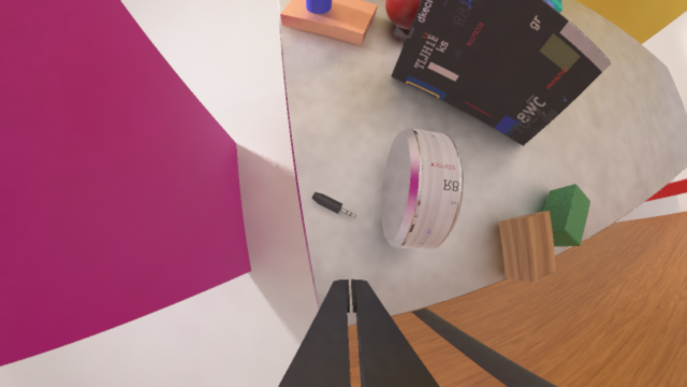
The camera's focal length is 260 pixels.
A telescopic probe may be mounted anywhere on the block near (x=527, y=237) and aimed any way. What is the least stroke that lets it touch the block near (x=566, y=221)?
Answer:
Roughly 18 millimeters.
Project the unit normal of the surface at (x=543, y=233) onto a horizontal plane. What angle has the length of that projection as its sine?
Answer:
Roughly 0 deg.
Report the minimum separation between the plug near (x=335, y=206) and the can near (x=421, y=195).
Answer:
Roughly 21 millimeters.
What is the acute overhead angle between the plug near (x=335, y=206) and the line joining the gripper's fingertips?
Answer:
Roughly 27 deg.
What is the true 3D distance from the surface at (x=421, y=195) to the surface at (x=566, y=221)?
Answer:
Roughly 184 millimeters.
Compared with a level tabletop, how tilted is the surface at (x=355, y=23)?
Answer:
Roughly 0 deg.
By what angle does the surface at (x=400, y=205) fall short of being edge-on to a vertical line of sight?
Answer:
Roughly 0 deg.
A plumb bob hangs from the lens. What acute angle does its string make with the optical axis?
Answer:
Roughly 10 deg.
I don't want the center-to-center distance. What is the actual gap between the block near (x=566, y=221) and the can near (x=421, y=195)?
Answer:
Roughly 147 millimeters.
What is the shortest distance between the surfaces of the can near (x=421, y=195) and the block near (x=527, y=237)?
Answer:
Roughly 89 millimeters.
